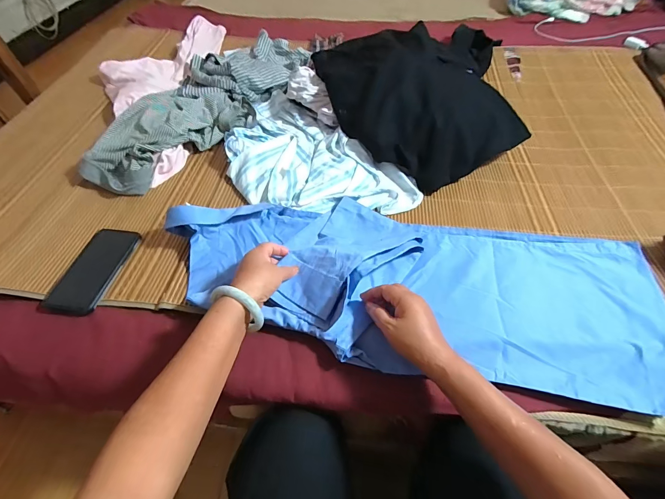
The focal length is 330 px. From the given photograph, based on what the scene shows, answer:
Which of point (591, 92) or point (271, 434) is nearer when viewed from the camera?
point (271, 434)

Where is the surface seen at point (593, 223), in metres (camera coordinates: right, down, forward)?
(0.496, -0.049, 0.631)

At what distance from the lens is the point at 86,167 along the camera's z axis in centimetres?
64.2

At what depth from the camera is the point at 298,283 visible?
0.509m

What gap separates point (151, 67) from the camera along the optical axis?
2.949 feet

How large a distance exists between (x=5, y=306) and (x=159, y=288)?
23.5 cm

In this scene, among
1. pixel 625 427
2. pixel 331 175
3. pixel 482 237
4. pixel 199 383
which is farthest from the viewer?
pixel 331 175

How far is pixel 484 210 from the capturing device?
66.2 cm

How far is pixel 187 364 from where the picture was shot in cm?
34.8

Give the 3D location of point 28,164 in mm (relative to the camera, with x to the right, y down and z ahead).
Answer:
(-633, -176, 691)

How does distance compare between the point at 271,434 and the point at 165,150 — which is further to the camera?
the point at 165,150

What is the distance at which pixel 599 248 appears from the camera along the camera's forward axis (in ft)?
1.899

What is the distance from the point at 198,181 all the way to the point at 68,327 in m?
0.341

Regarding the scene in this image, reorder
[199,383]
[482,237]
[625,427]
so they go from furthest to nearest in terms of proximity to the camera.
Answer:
[482,237] → [625,427] → [199,383]

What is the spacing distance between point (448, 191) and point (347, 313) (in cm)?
35.8

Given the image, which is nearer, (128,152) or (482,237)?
(482,237)

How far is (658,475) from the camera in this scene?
502 mm

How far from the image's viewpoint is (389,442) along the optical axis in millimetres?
538

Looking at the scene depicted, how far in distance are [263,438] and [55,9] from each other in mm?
2509

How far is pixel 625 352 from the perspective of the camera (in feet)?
1.517

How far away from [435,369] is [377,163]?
432mm

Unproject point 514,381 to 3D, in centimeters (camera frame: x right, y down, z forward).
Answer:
(24.2, 17.5, 44.1)

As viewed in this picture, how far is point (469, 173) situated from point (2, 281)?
84.1 cm
